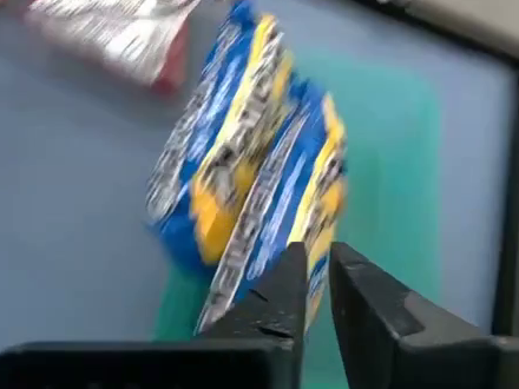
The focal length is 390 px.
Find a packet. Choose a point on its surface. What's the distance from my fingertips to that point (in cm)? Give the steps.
Where the fingertips would meet: pixel (326, 262), depth ≈ 10.9 cm
Packet: pixel (289, 215), depth ≈ 15.0 cm
Forward = object depth - fingertip depth = 15.0 - 10.9 = 4.1 cm
Right of the fingertips ≈ -1.0 cm
Down from the fingertips ≈ -1.1 cm
Straight-line distance = √(forward² + right² + down²) = √(4.1² + (-1.0)² + (-1.1)²) = 4.4 cm
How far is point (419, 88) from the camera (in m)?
0.312
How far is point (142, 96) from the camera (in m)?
0.266
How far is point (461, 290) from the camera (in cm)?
25.8
